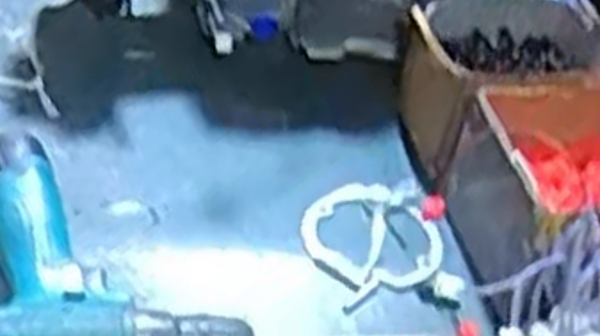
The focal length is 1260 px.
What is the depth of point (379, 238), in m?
0.882
